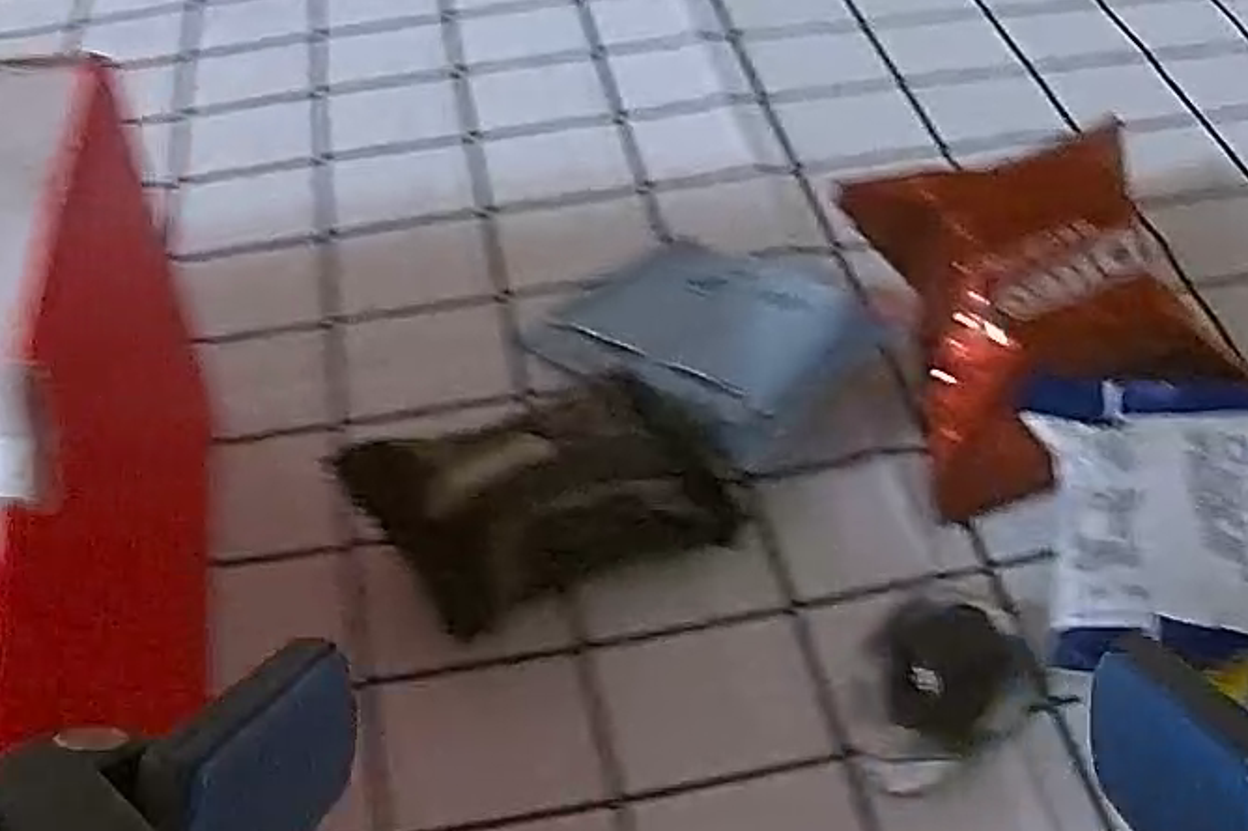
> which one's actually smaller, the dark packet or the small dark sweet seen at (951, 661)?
The small dark sweet
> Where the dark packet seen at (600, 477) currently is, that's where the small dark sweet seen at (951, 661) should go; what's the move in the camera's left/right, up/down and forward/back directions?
Left 7.4 cm / up 3.8 cm / forward 1.0 cm
